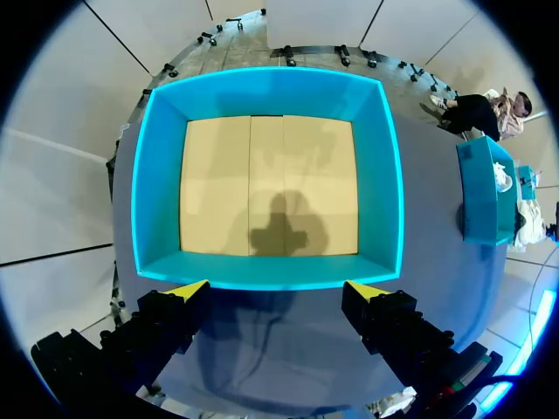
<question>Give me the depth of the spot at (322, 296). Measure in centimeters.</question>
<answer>34.5 cm or so.</answer>
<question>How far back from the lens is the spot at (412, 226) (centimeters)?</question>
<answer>The depth is 34.6 cm.</answer>
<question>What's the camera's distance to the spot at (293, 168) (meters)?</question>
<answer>About 0.339 m.</answer>
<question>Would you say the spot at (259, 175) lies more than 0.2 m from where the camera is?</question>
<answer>yes</answer>
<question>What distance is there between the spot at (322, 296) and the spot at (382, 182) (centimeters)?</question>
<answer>I'd say 24.8 cm.</answer>
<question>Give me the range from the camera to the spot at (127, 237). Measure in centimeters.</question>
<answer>About 34.1 cm from the camera.</answer>
